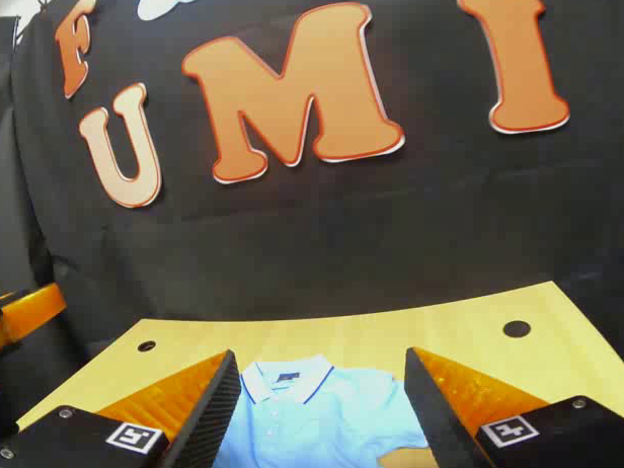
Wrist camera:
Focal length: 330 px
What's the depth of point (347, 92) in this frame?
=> around 48.2 cm
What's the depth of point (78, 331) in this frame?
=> around 76.1 cm
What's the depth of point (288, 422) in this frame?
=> around 39.6 cm
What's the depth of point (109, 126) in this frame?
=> around 58.9 cm
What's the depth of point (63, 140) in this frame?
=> around 62.6 cm
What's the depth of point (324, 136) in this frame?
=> around 52.5 cm
